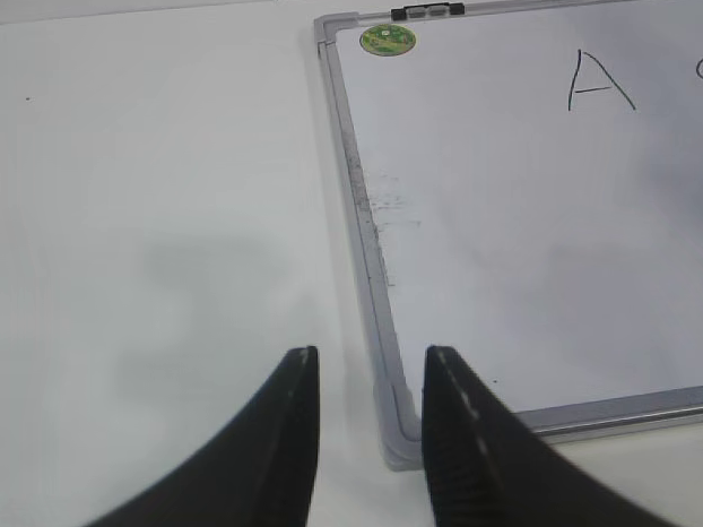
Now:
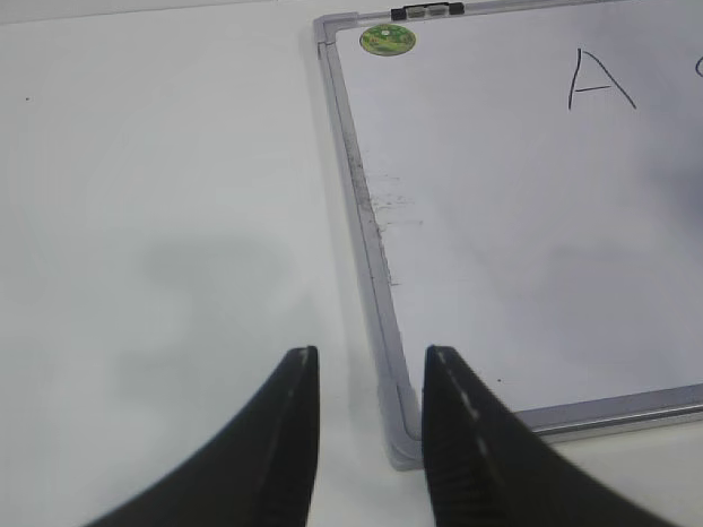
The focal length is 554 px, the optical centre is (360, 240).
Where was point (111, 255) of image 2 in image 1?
[109, 253]
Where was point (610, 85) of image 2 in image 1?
[610, 86]
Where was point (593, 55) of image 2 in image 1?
[593, 56]
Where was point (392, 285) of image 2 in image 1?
[389, 286]
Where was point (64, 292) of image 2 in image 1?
[62, 290]
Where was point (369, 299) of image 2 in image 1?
[366, 299]
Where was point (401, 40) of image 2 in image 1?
[401, 40]
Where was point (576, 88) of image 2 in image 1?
[576, 89]
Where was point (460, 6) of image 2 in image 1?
[461, 6]
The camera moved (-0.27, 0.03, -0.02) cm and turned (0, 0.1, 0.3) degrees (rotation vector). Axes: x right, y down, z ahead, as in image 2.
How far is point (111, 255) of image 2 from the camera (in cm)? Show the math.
Match in image 1: (109, 253)
Lens distortion: small
Without the rotation = (109, 253) rotated by (0, -0.1, -0.3) degrees = (108, 254)
Shift in x = 108 − 111 = -3 px, too small to triangulate
Depth ≈ 39.3 cm
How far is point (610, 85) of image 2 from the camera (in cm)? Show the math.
Match in image 1: (610, 86)
Lens distortion: small
Without the rotation = (610, 86) rotated by (0, -0.1, -0.3) degrees = (608, 85)
Shift in x = 608 − 610 = -2 px, too small to triangulate
Depth ≈ 49.9 cm
